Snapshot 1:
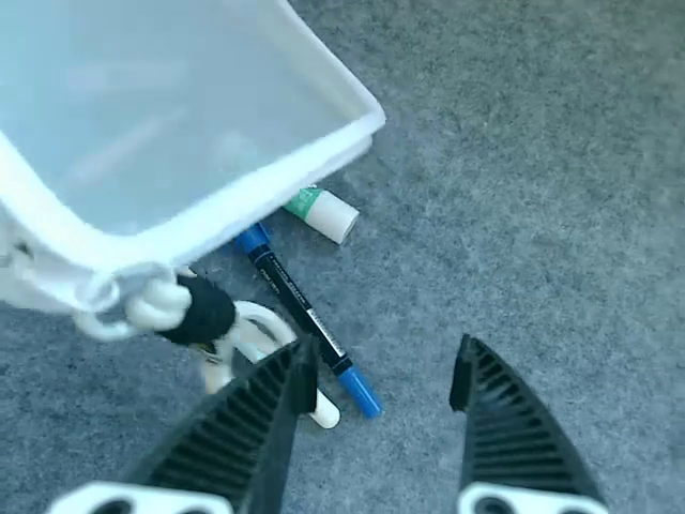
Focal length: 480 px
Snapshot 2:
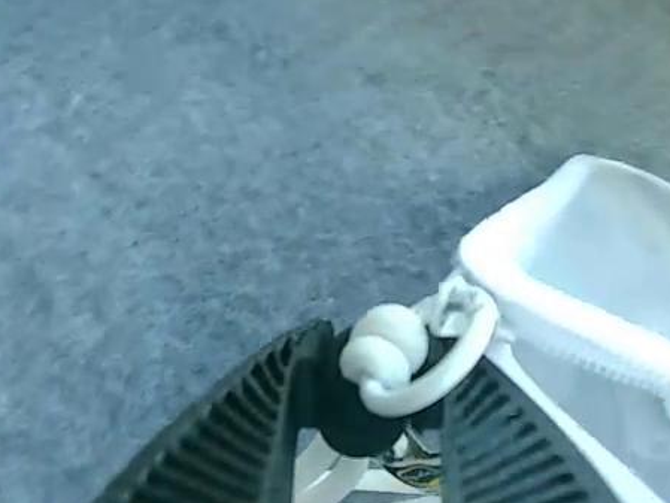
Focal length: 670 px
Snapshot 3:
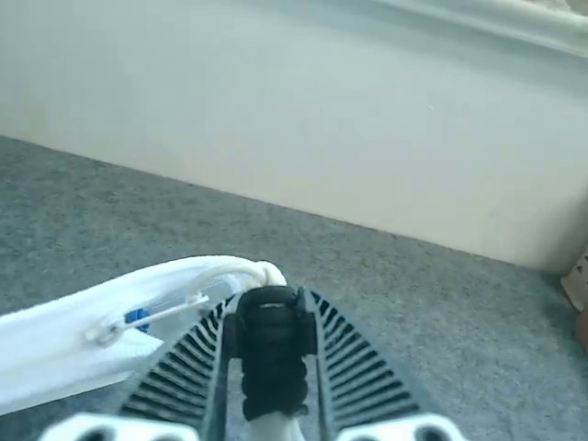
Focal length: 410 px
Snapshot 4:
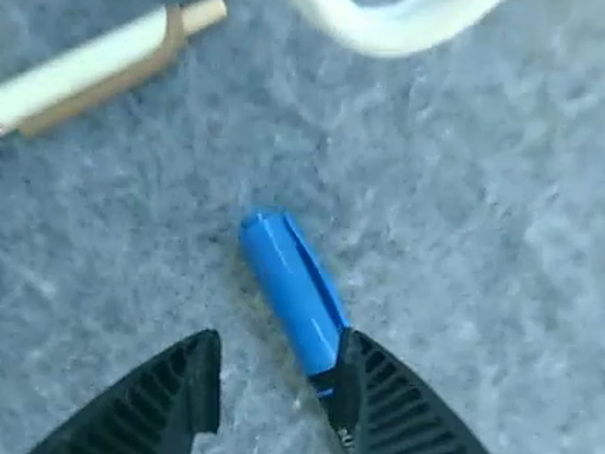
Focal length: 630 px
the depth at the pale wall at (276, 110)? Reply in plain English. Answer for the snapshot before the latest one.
The range from the camera to the pale wall at (276, 110) is 441 mm.
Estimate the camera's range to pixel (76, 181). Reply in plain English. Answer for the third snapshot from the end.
The z-distance from the camera to pixel (76, 181) is 257 mm.
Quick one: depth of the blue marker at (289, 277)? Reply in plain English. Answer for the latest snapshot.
The estimated depth of the blue marker at (289, 277) from the camera is 151 mm.
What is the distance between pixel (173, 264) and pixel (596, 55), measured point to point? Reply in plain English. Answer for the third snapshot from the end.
The real-world distance between pixel (173, 264) and pixel (596, 55) is approximately 239 mm.
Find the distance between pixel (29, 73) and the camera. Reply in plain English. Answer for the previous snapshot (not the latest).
In camera coordinates, pixel (29, 73) has a depth of 422 mm.
